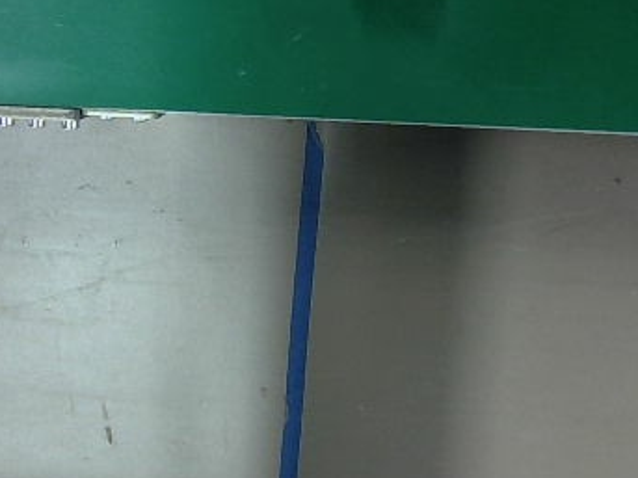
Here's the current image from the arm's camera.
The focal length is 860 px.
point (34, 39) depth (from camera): 358 mm.
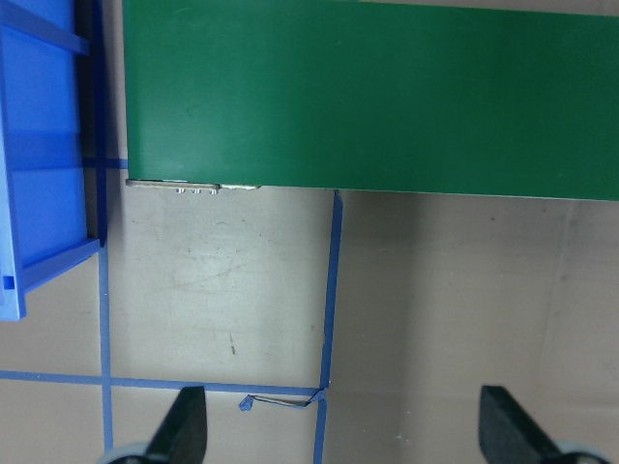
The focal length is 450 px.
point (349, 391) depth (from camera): 499 mm.
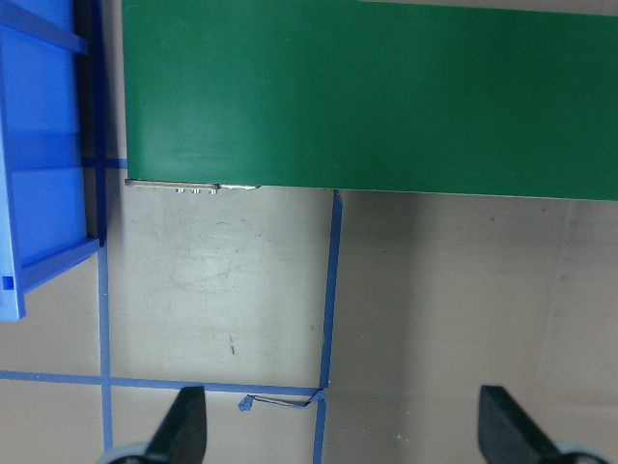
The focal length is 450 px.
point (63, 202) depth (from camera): 410 mm.
